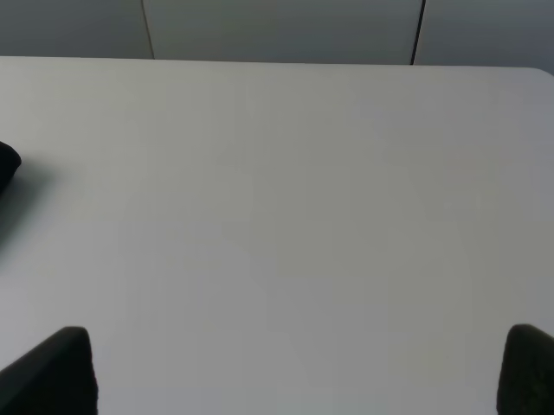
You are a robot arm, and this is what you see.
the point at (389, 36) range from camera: 0.72 m.
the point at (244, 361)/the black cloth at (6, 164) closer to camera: The point at (244, 361).
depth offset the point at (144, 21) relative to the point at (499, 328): 0.34 m.
